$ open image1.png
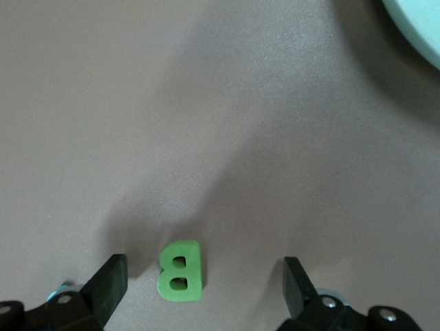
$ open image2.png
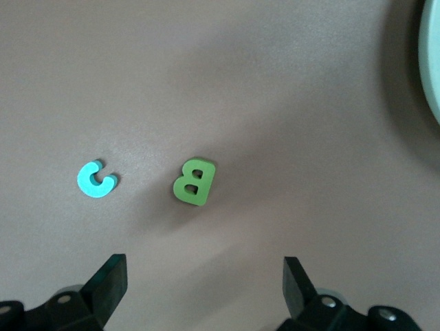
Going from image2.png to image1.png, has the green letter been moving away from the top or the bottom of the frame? the top
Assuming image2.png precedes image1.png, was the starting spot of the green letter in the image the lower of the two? no
